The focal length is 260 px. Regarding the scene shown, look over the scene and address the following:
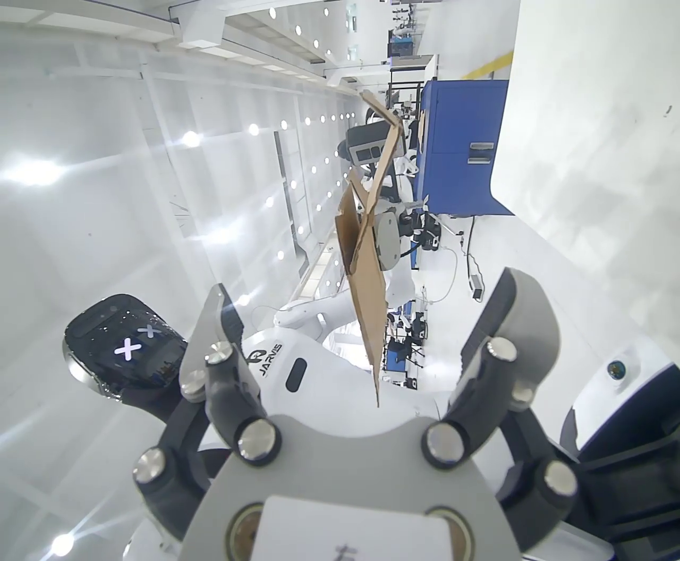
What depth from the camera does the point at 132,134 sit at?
289.0cm

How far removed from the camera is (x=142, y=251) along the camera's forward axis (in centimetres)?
310.4

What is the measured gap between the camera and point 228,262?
14.273ft

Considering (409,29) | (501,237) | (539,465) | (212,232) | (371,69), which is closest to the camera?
(539,465)

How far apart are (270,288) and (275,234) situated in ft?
3.77

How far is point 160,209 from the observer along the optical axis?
10.716ft

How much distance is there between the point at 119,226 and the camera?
9.351 feet

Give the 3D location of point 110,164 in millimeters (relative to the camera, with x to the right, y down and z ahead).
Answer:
(-2738, -1162, 2718)

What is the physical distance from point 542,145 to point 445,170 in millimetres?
717

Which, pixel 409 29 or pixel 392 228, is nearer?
pixel 392 228

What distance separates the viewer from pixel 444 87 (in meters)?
1.04

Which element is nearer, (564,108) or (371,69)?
(564,108)

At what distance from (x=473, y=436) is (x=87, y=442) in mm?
4310

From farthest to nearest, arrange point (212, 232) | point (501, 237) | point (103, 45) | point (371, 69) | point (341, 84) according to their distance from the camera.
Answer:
point (341, 84) → point (371, 69) → point (212, 232) → point (103, 45) → point (501, 237)

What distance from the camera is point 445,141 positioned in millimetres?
1100

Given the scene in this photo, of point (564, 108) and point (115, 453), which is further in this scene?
point (115, 453)

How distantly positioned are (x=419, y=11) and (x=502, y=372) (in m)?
6.55

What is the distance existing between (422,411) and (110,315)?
58.3 centimetres

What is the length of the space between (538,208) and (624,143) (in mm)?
183

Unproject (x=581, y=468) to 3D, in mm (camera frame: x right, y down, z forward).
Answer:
(587, 515, 584)

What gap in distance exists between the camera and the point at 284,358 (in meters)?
0.45

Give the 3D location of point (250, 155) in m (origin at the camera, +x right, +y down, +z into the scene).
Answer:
(-1.805, -2.063, 4.679)

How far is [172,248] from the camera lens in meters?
3.45
